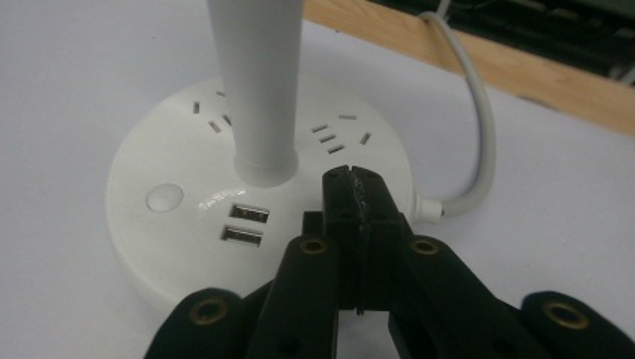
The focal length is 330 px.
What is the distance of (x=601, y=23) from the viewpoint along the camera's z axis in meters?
1.72

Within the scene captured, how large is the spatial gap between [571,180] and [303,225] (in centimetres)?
16.1

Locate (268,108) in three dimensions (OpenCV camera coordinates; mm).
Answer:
(-14, -20, 93)

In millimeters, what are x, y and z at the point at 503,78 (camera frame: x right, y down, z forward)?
(152, -82, 263)

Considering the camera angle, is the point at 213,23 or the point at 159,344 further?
the point at 213,23

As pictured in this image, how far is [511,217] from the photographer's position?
158 millimetres

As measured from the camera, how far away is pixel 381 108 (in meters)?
0.20

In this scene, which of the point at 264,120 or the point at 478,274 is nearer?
the point at 264,120

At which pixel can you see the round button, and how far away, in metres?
[165, 198], 0.114 metres

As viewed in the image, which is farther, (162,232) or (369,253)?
(162,232)

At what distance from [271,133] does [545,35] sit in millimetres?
2205

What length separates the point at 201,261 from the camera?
10.2cm

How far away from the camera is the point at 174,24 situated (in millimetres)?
226

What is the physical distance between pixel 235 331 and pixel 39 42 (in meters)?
0.24

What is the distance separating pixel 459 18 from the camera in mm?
1763

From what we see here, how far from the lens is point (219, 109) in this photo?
13.9 cm

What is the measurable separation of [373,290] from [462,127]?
146 millimetres

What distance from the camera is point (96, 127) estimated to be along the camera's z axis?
16.7cm
